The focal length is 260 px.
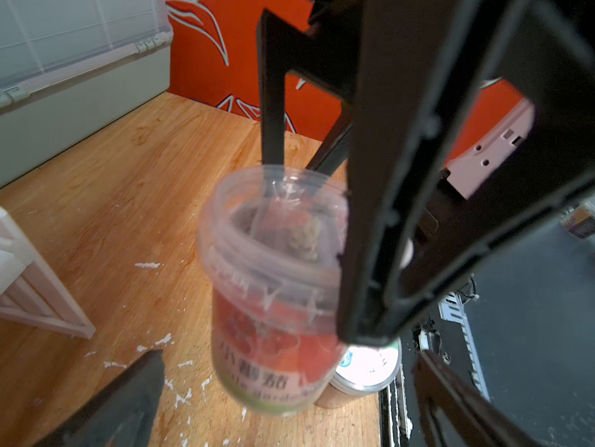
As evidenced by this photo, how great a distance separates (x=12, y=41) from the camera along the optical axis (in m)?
0.267

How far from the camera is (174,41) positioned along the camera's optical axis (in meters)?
0.545

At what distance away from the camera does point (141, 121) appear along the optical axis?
46.9 cm

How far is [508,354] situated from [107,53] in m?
0.705

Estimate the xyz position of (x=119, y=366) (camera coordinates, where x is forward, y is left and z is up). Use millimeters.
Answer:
(241, 170, -127)

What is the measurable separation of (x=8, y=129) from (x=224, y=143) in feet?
0.952

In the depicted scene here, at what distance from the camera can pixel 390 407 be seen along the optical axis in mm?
284

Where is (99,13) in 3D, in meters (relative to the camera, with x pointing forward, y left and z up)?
(0.349, 0.286, 0.283)

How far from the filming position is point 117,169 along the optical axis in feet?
1.261

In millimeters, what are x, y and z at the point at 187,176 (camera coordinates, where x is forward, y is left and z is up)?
(413, 181, 73)

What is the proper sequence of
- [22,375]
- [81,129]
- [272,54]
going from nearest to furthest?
1. [272,54]
2. [22,375]
3. [81,129]

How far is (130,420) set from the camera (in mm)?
79

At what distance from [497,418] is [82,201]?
17.31 inches

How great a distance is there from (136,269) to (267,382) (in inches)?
11.21

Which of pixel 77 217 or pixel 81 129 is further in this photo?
pixel 81 129

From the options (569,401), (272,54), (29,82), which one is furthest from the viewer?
(569,401)

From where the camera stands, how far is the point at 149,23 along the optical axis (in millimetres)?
437

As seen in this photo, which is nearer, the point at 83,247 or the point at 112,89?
the point at 83,247

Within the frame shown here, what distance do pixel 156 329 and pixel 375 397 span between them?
24.3cm

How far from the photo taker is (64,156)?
1.223 ft

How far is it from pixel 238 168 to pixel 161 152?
0.135m

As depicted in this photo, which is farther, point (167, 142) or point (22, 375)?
point (167, 142)

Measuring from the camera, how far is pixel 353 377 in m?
0.209
